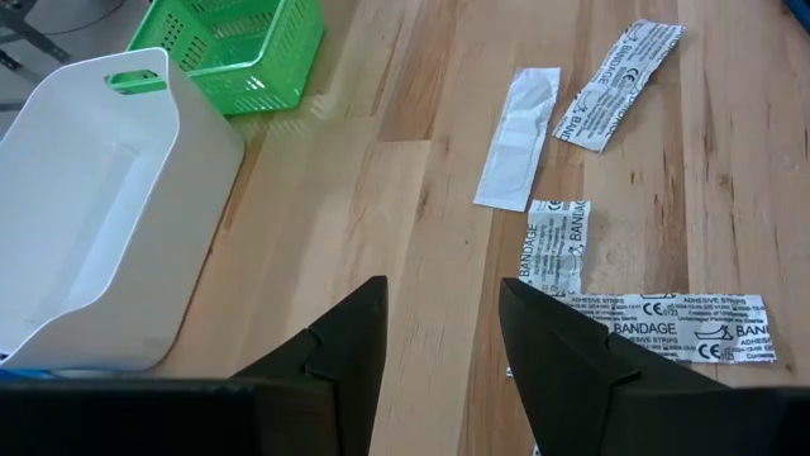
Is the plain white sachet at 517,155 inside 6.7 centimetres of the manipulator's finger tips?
No
